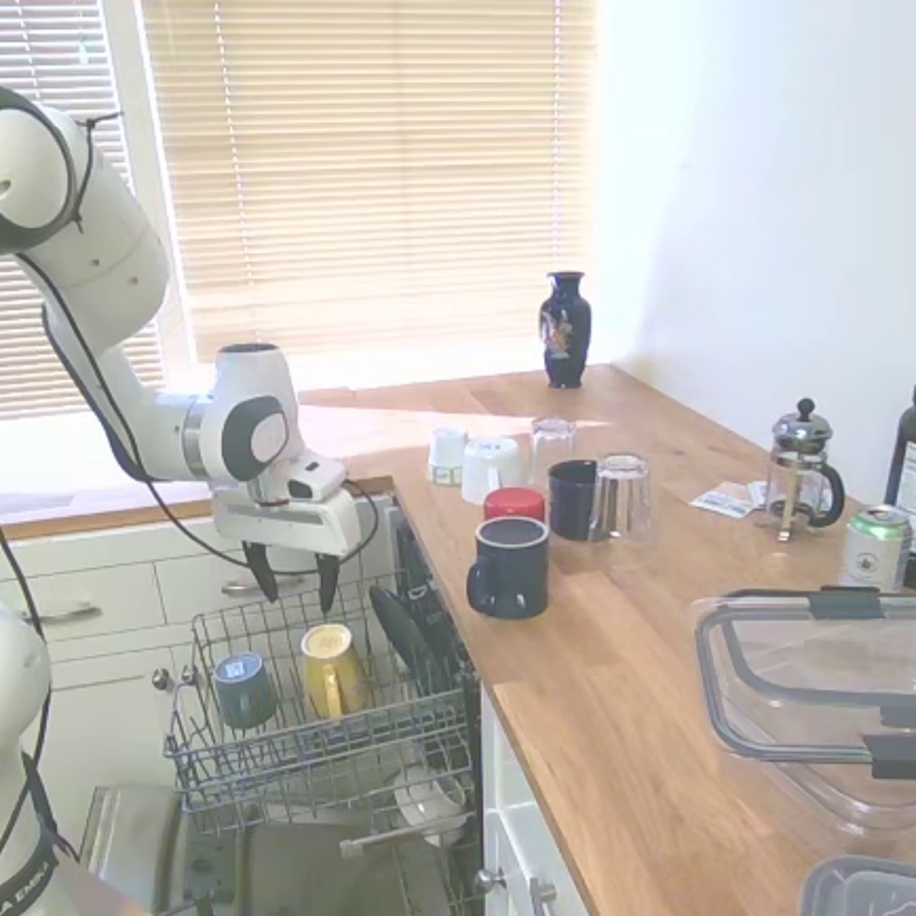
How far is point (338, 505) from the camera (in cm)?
97.4
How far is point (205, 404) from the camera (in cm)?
86.4
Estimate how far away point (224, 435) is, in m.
0.843
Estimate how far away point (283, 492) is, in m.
0.965
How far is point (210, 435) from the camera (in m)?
0.846
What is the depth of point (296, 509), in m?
0.996
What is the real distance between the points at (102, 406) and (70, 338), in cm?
11.2
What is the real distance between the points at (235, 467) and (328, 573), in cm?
23.0
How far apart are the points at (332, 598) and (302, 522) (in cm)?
12.5
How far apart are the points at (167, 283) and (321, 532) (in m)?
0.367
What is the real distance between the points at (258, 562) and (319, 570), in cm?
9.5
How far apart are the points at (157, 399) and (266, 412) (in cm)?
12.3
